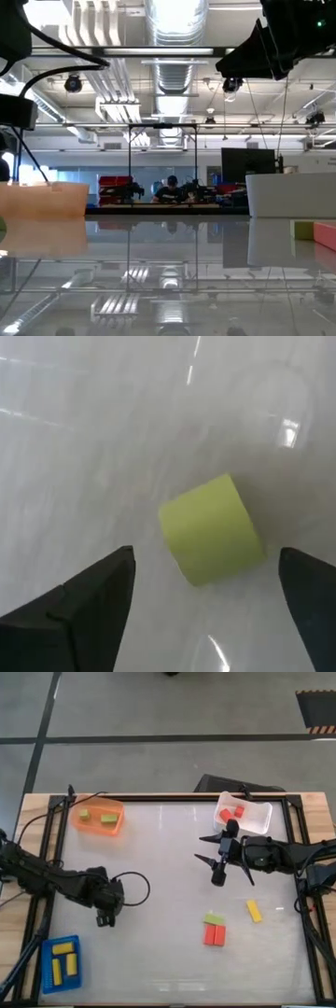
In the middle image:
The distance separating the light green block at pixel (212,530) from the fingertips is 1 centimetre.
